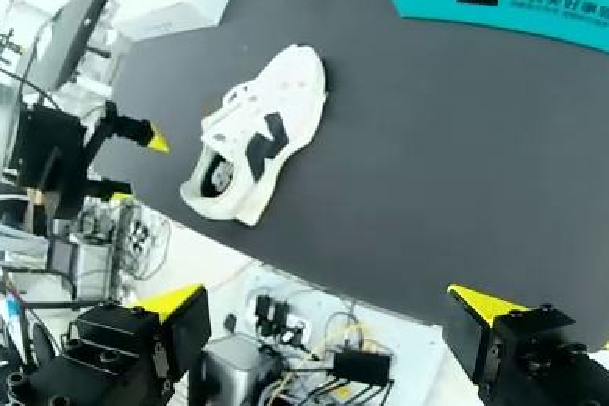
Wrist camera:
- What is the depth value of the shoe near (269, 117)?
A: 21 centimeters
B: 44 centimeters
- B
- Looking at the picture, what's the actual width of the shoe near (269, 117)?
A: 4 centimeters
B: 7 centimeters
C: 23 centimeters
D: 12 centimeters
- D
